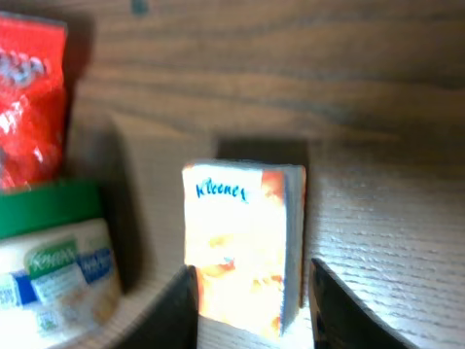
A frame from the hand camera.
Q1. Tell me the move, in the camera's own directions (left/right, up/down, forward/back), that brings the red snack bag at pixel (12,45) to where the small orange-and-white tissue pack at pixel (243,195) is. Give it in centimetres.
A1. right by 14.6 cm, down by 9.0 cm, back by 6.8 cm

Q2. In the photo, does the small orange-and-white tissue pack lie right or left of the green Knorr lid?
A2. right

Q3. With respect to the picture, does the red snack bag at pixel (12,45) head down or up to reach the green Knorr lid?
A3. down

